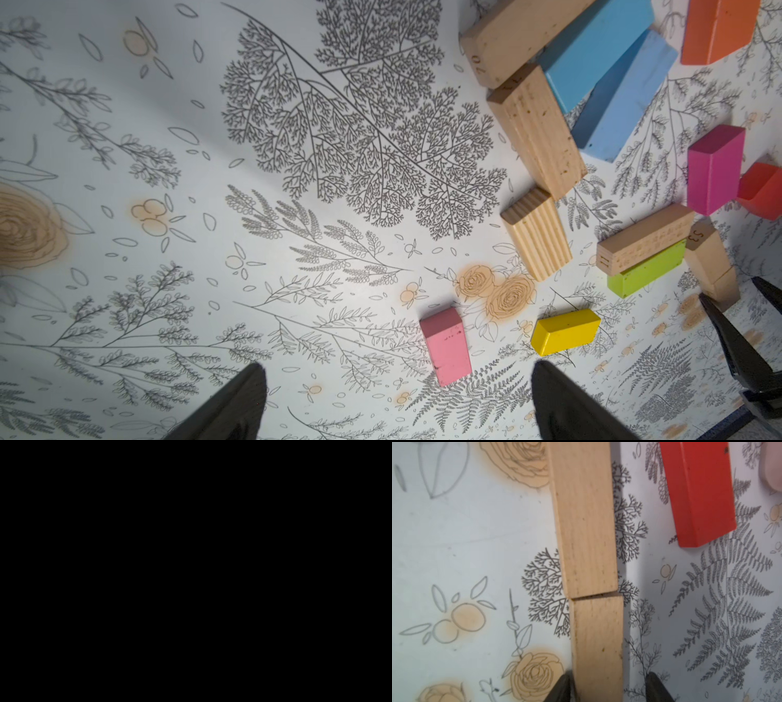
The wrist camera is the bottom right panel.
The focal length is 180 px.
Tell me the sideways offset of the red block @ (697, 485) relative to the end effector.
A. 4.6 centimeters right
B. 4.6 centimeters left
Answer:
A.
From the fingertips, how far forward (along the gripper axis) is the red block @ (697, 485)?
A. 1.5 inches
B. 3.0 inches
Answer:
A.
